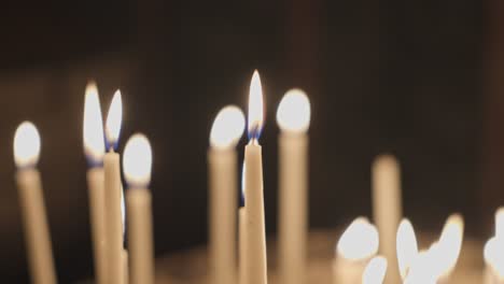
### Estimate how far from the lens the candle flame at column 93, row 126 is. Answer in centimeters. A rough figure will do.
53 cm.

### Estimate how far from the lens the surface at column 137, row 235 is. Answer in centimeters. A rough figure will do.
51 cm.

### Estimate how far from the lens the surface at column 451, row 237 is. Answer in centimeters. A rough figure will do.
51 cm.

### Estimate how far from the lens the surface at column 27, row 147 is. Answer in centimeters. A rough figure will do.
56 cm.

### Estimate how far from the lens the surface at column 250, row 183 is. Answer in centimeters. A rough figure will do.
40 cm.

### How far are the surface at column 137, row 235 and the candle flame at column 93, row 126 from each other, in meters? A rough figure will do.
0.05 m.

